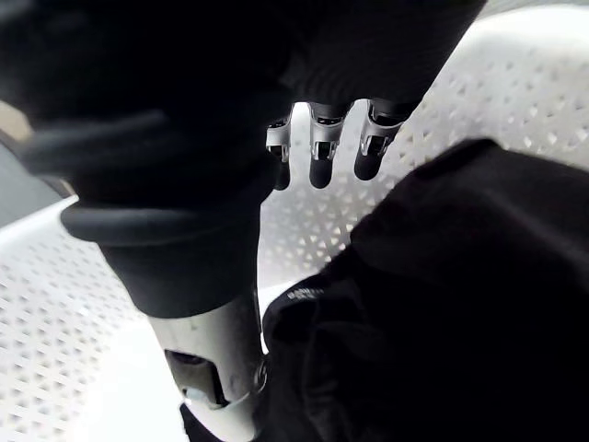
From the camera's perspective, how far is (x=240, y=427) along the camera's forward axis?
0.078 metres

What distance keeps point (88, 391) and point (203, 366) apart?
0.275 metres

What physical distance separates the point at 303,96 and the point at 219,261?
0.044 meters

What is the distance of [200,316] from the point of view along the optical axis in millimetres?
59

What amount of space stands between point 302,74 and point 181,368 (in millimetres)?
72

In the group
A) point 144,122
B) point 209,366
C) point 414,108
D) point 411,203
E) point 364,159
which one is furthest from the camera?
point 411,203

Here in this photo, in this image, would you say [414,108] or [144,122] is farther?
[414,108]

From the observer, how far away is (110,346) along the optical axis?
276 mm

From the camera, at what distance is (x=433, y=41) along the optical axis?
0.063 m

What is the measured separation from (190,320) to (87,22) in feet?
0.169

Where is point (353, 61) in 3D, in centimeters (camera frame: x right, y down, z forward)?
(1.5, -3.8, 6.3)

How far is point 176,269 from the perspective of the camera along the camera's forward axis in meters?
0.054

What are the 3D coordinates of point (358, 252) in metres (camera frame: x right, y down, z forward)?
(0.056, 0.017, 0.218)

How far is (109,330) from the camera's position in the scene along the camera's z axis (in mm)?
266

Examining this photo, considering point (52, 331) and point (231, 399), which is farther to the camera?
point (52, 331)

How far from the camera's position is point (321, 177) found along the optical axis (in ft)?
0.501

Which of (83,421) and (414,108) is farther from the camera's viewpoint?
(83,421)

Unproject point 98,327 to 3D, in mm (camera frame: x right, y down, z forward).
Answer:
(-175, 90, 258)

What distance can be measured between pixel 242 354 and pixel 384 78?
7.9 cm

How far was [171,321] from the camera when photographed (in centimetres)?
5.9

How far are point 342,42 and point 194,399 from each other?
0.288 ft

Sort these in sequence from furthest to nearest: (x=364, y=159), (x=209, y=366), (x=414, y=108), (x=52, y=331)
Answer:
1. (x=52, y=331)
2. (x=364, y=159)
3. (x=414, y=108)
4. (x=209, y=366)

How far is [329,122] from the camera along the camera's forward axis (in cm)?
11.5
